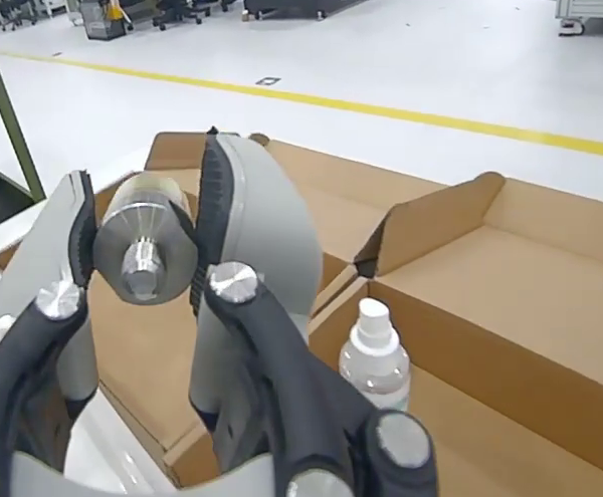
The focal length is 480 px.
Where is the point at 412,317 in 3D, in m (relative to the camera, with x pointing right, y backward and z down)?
(0.080, -0.411, 0.051)

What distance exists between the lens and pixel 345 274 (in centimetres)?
42.2

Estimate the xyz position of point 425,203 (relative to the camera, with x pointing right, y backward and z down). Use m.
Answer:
(0.104, -0.459, -0.041)

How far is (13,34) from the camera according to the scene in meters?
5.098

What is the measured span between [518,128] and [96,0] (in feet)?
14.180

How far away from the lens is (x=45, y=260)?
0.090m

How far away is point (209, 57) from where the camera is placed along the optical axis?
3357mm

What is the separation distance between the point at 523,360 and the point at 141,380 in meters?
0.292

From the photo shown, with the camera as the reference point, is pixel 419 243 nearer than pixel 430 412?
No

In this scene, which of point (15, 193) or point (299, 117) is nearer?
point (15, 193)

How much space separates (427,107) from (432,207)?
1931 millimetres

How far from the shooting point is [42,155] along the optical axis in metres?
2.222

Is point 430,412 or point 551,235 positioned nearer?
point 430,412

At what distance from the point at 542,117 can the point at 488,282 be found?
1.924 meters

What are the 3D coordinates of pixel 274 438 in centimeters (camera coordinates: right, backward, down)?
(-0.4, -7.4, 2.7)

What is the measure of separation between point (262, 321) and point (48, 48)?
5.346 meters

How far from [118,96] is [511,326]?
301.0 centimetres

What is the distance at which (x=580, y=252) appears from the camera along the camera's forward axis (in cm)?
52.1

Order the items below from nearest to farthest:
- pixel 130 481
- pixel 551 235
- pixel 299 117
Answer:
pixel 130 481 → pixel 551 235 → pixel 299 117

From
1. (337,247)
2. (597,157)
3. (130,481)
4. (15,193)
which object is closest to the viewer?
(130,481)

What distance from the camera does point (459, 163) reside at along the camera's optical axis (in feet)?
6.047

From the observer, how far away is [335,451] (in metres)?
0.072

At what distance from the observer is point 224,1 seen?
15.645 feet
